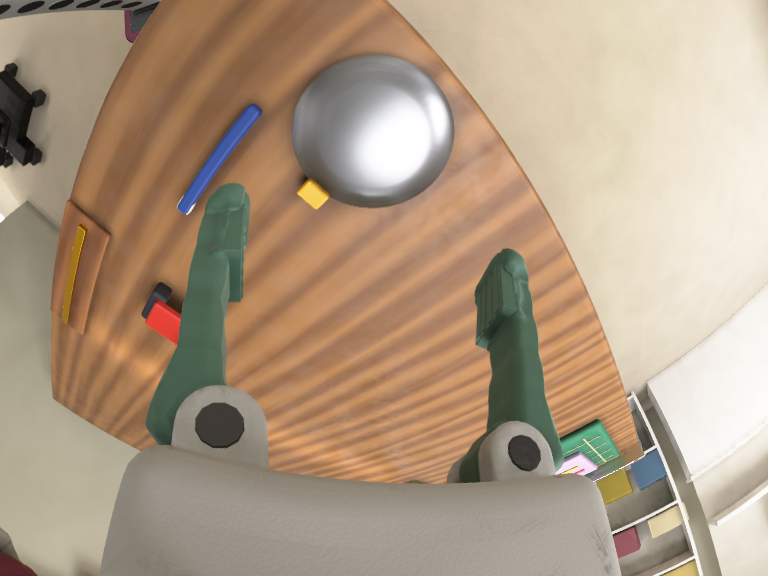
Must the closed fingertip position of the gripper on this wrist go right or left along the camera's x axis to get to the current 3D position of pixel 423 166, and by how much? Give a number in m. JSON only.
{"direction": "right", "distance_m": 0.042}

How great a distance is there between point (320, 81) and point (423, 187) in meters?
0.14

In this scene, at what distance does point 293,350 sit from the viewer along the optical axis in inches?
19.31

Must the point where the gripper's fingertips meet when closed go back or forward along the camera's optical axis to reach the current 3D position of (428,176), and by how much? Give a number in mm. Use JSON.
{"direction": "forward", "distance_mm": 176}

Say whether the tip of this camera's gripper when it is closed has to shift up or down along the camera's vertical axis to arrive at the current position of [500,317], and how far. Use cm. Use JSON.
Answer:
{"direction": "down", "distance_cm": 2.9}

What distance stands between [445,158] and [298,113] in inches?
5.75

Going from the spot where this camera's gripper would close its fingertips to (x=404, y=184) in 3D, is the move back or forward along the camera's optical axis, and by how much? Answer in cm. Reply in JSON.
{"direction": "forward", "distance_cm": 17.8}

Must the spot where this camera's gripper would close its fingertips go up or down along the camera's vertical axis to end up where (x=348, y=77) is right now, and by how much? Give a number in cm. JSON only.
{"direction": "up", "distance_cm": 16.3}

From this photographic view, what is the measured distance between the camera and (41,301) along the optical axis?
0.89 m

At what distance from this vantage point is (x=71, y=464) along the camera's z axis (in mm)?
704

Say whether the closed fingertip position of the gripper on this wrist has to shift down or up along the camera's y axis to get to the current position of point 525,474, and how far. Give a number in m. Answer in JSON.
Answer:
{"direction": "down", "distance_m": 0.059}

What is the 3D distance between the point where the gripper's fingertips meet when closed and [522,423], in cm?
9.0

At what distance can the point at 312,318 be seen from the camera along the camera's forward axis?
1.470 feet

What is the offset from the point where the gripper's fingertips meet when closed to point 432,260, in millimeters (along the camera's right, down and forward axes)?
(63, -14, 260)

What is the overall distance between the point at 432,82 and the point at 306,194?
6.33 inches

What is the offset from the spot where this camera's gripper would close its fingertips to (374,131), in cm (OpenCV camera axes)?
(-0.4, -12.2, 14.1)

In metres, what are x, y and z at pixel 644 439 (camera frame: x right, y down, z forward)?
(2.498, 1.453, 2.242)

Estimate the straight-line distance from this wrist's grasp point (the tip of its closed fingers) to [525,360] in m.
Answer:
0.08

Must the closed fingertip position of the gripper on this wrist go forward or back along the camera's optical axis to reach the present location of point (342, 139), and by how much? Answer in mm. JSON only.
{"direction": "forward", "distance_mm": 145}

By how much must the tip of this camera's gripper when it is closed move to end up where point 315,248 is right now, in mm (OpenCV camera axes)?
(-75, -27, 242)
